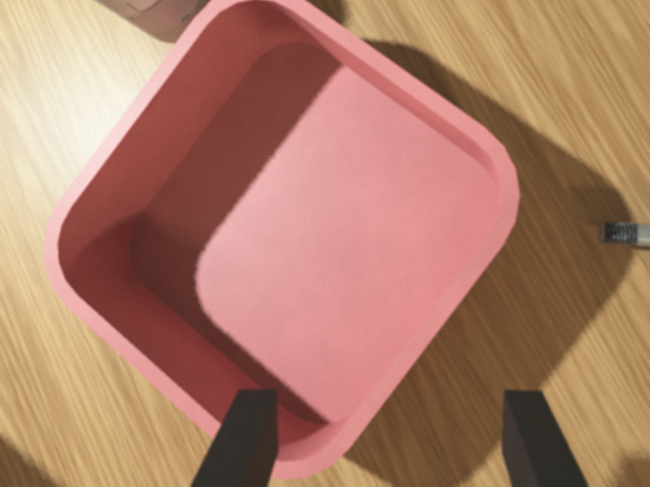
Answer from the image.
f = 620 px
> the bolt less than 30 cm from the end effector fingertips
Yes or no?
yes
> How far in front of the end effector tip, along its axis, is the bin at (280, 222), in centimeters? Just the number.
13.6
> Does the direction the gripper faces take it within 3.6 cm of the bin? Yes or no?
no
